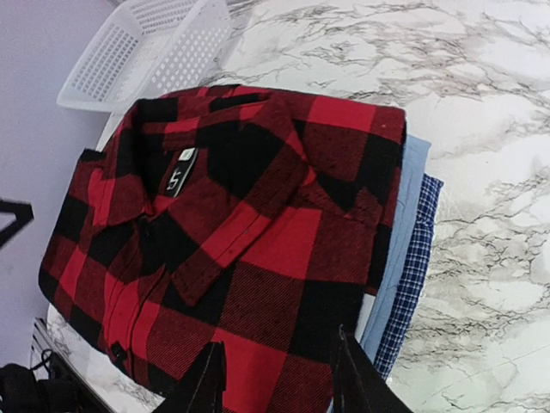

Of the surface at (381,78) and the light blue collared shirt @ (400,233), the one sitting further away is the surface at (381,78).
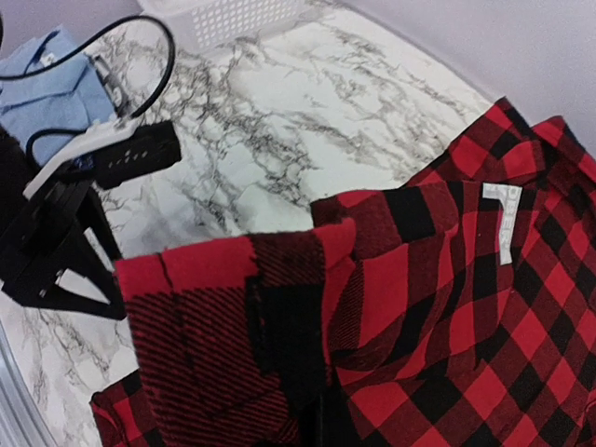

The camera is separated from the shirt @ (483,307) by 7.9in.
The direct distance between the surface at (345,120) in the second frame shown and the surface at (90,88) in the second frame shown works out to 12.5in.
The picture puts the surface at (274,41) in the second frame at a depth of 17.0in.
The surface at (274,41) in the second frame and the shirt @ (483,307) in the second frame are 17.3in apart.
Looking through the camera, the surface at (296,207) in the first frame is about 6.5in away.
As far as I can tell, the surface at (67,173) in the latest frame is 6.5in from the camera.
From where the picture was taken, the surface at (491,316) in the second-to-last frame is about 7.2in away.
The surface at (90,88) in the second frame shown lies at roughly 12.6in from the camera.
